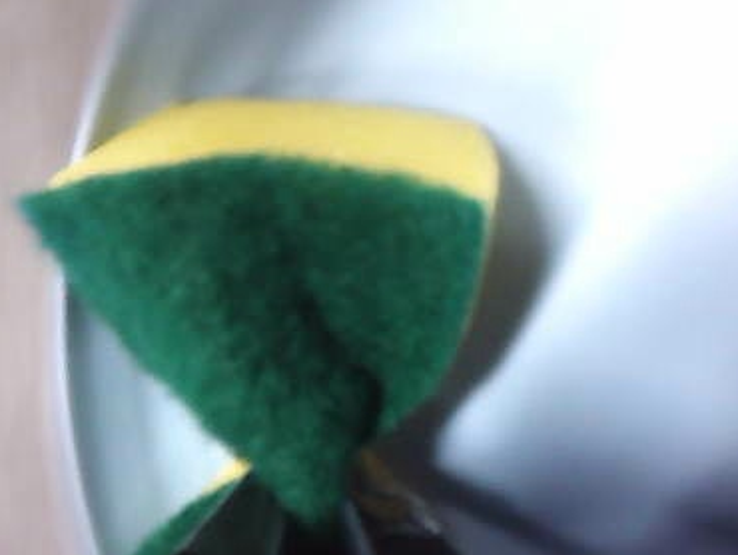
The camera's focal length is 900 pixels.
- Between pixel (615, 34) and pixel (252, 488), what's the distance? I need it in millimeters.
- 82 mm
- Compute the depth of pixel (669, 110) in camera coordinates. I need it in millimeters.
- 134 mm
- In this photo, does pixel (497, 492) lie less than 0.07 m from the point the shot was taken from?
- no
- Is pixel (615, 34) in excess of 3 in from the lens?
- yes
